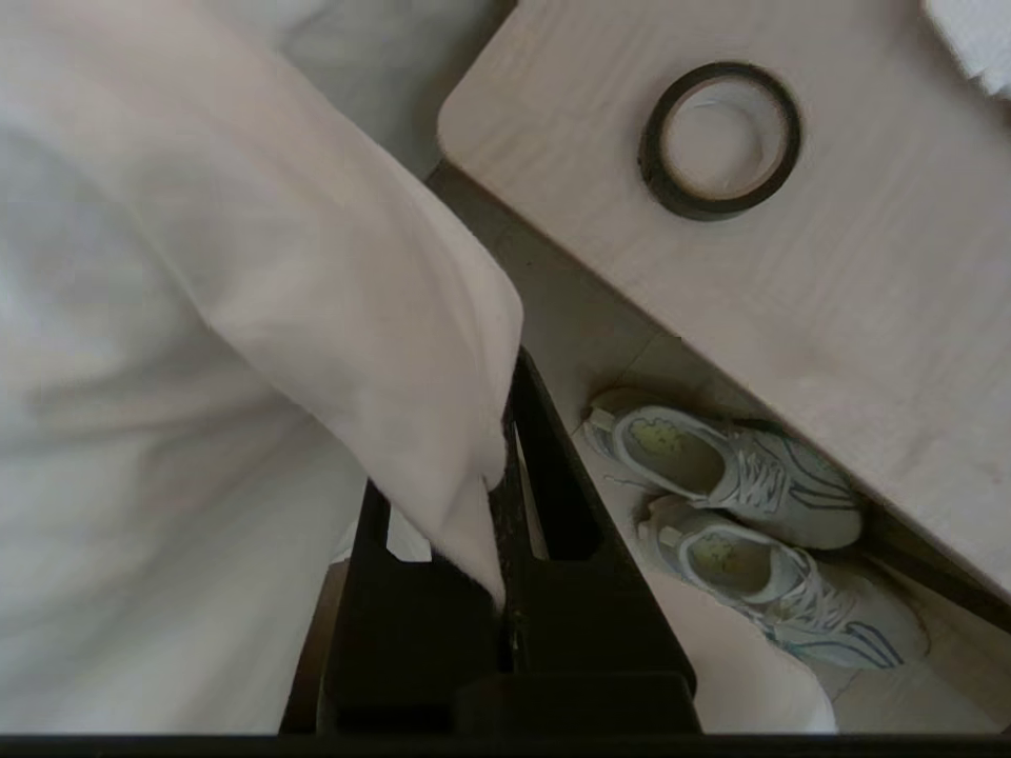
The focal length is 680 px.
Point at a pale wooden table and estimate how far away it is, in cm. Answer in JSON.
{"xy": [843, 316], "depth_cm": 30.0}
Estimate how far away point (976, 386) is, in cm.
29.5
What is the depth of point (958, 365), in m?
0.296
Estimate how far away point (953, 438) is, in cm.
29.5
